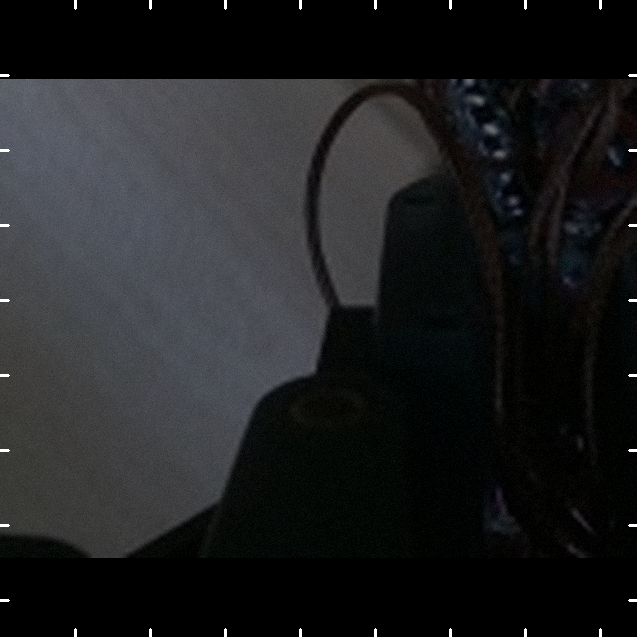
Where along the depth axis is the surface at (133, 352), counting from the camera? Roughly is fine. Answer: That's 19 cm.
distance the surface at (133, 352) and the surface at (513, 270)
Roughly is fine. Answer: Around 12 cm, point to point.
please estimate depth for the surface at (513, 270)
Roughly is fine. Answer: The depth is 9 cm.
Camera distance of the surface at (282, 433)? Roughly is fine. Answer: 7 cm or so.
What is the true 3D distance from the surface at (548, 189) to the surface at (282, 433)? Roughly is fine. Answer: About 3 cm.
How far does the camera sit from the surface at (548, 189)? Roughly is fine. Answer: I'd say 9 cm.
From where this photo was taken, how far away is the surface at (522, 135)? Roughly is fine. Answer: Maybe 9 cm.
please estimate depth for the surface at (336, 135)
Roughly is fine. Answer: The camera is 18 cm from the surface at (336, 135).
